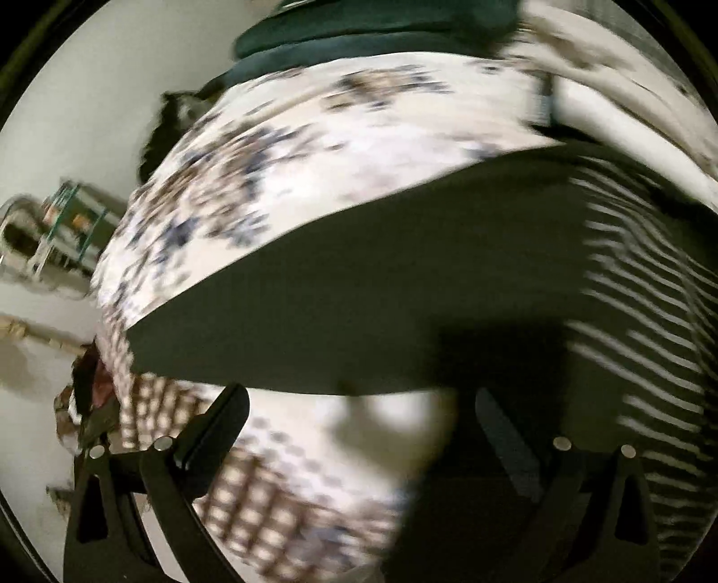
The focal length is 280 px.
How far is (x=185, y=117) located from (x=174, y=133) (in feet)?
0.376

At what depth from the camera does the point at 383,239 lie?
224 mm

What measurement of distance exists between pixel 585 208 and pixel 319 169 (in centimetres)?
28.9

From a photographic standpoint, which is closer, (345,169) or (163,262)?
(345,169)

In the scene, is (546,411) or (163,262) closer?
(546,411)

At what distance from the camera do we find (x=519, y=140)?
0.762 feet

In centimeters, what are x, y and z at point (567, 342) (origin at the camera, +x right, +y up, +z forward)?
(14.9, -2.7, 15.3)

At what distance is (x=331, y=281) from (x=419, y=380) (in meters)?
0.106

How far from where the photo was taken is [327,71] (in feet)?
1.467

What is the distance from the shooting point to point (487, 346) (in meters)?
0.172

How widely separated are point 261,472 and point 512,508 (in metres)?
0.189

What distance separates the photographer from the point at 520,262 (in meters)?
0.184

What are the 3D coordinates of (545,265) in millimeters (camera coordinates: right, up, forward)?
(145, 31, 177)

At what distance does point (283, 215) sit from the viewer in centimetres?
27.6

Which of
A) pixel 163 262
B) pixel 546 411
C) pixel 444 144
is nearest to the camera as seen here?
pixel 546 411

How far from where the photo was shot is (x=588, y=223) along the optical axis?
17.4cm

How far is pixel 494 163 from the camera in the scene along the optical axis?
224 millimetres

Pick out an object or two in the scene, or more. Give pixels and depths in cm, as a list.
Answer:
- dark garment [359, 292]: 21.5 cm
- bedspread [313, 148]: 31.3 cm
